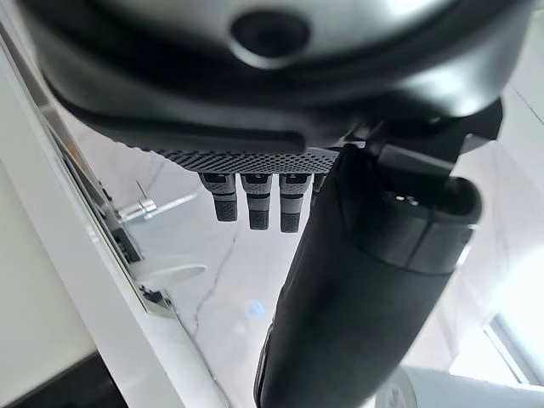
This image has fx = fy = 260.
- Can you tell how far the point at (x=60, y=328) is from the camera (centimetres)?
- approx. 27.9 centimetres
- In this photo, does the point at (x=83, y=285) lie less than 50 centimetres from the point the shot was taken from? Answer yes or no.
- yes
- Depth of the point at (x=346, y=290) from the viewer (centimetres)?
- approx. 7.3 centimetres
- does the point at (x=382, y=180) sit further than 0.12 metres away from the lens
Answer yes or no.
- no
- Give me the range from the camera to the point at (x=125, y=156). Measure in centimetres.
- approx. 83.3 centimetres
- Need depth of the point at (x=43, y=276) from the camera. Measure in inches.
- approx. 11.0 inches
